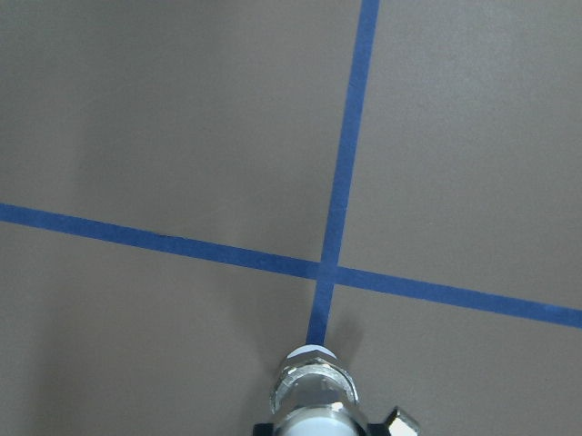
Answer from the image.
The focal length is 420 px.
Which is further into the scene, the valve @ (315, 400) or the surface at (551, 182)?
The surface at (551, 182)
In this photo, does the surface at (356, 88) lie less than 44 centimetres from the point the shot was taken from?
Yes
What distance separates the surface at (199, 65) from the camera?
24.1 centimetres
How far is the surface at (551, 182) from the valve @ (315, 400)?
18.0 centimetres
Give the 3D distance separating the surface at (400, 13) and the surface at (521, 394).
22.4 centimetres
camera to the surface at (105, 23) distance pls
24.2 centimetres
